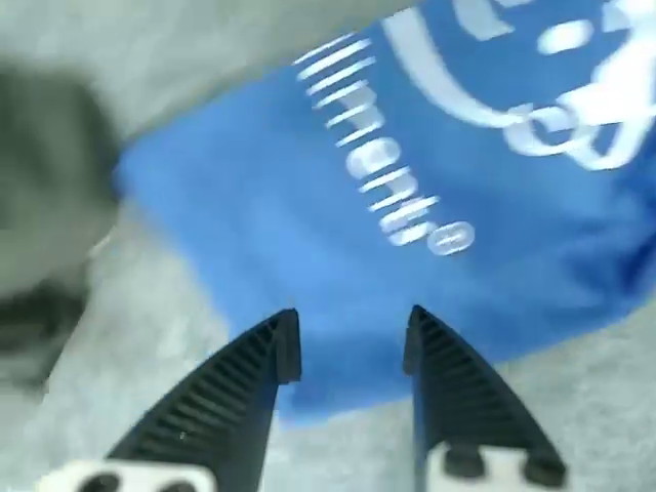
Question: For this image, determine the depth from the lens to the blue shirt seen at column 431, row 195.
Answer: ~19.1 centimetres.

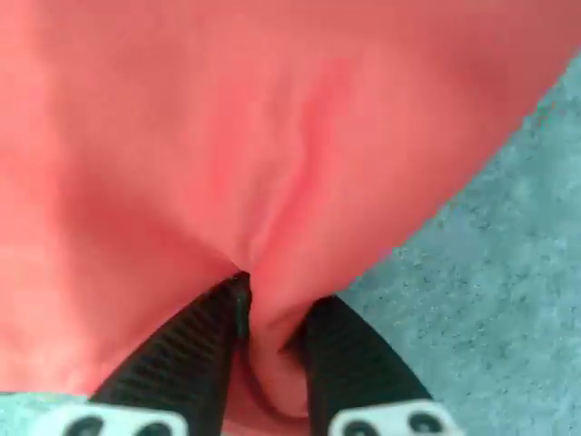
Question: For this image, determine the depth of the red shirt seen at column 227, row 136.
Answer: ~11.5 centimetres.

